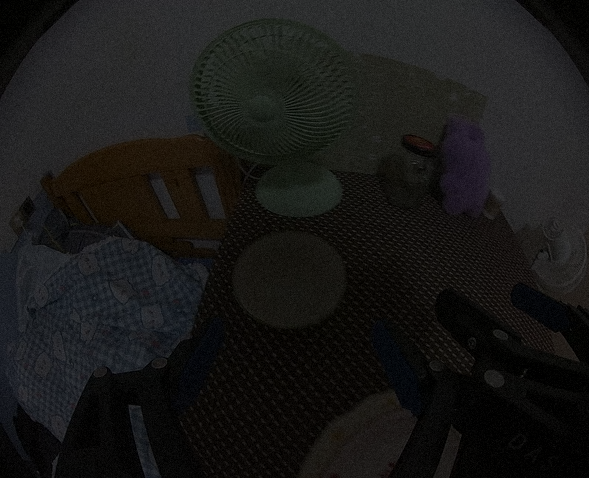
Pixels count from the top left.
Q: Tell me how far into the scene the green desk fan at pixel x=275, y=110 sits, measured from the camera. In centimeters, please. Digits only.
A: 21.4
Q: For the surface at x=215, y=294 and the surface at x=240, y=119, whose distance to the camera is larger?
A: surface at x=215, y=294
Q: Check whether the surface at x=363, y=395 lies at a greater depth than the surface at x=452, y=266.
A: No.
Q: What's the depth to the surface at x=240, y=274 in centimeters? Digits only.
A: 25.2
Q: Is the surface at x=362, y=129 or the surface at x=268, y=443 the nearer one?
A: surface at x=268, y=443
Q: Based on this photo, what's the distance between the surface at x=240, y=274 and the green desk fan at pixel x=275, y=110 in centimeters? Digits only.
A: 19.1
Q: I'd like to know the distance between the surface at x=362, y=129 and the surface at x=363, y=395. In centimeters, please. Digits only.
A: 48.4
